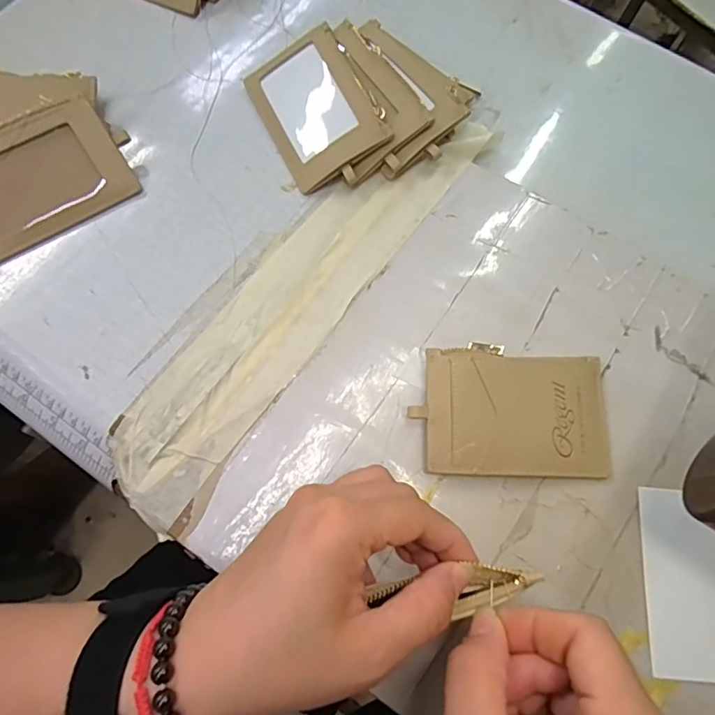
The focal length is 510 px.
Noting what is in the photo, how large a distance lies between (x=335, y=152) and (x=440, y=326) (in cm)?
14.2

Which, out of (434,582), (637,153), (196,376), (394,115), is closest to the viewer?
(434,582)

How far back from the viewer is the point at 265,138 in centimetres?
37.8

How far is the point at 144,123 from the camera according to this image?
1.256 ft

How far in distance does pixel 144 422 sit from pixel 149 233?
133 millimetres

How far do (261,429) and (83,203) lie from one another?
0.204 meters

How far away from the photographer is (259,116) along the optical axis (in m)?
0.382

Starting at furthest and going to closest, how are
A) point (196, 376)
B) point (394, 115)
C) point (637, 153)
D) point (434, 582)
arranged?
1. point (637, 153)
2. point (394, 115)
3. point (196, 376)
4. point (434, 582)

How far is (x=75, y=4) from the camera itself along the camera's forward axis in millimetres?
420

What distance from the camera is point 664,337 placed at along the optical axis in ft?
1.072

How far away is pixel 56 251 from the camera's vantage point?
0.342 m

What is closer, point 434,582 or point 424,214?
point 434,582

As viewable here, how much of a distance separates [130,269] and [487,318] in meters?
0.240

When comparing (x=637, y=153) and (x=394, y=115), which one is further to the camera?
(x=637, y=153)

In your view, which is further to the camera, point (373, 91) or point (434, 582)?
point (373, 91)

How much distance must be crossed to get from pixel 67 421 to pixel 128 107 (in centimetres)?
24.4

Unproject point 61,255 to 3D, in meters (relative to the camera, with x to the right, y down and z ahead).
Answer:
(-0.200, -0.069, 0.342)

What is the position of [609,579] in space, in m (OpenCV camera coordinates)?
(0.143, 0.126, 0.288)

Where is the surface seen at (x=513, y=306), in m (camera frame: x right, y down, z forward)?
(0.103, -0.034, 0.335)

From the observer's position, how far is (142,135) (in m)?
0.375

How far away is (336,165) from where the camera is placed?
0.354 metres

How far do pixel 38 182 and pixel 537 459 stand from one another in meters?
0.372

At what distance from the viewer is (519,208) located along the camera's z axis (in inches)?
14.07
